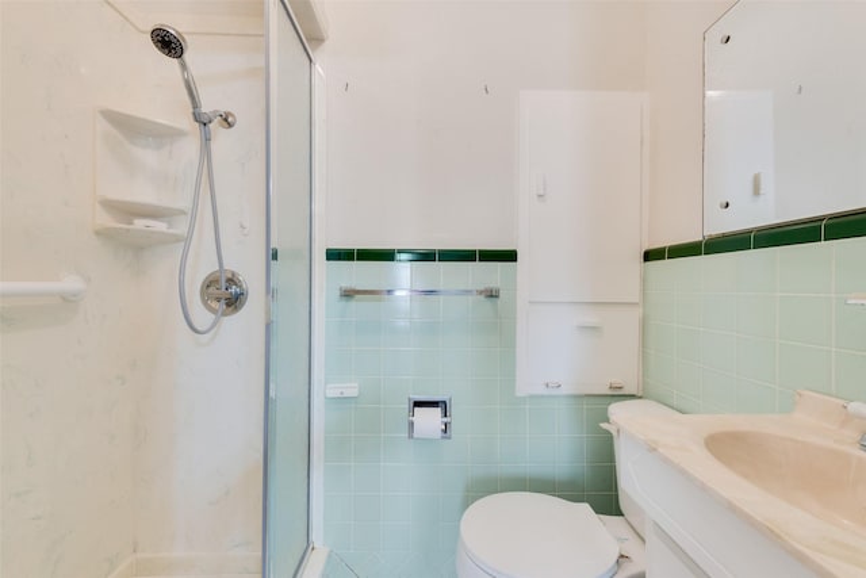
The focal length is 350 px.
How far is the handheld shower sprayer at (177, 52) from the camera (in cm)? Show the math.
Edge pixels: (158, 24), (225, 128)
True size: about 36.7 cm
Size in pixels = sqrt((225 - 158)^2 + (128 - 24)^2) = 124 px
Distance = focal length * true size / size in pixels = 350 * 36.7 / 124 = 103.6 cm
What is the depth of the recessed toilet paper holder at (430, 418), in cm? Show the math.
Edge pixels: (408, 418), (451, 418)
True size: about 16.6 cm
Size in pixels = 451 - 408 = 43 px
Distance = focal length * true size / size in pixels = 350 * 16.6 / 43 = 135.1 cm
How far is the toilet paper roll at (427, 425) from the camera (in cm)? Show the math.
Edge pixels: (427, 407), (427, 439)
True size: about 11.5 cm
Size in pixels = 439 - 407 = 32 px
Distance = focal length * true size / size in pixels = 350 * 11.5 / 32 = 125.8 cm
